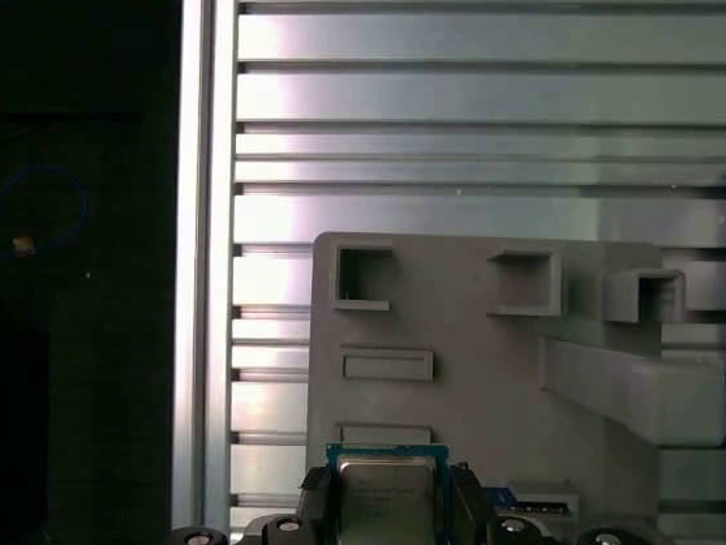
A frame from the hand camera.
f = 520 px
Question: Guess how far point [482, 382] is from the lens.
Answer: 31.7 cm

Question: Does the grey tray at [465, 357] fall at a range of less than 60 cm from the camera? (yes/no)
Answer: yes

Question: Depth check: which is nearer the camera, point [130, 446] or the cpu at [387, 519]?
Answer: the cpu at [387, 519]

